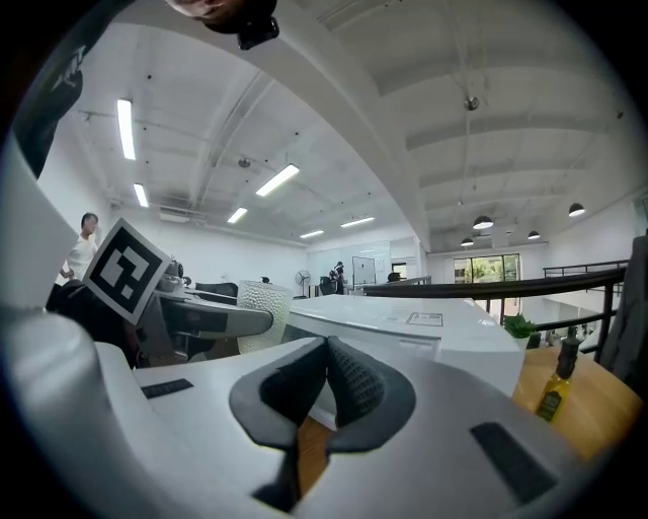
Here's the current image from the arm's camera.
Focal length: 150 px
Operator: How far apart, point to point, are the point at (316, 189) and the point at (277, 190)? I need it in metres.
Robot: 1.28 m
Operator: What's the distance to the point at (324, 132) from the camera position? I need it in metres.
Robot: 2.60 m
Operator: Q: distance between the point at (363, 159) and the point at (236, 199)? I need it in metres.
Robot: 5.35 m
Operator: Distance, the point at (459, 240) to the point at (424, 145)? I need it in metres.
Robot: 5.73 m
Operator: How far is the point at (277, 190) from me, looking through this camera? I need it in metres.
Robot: 4.69 m
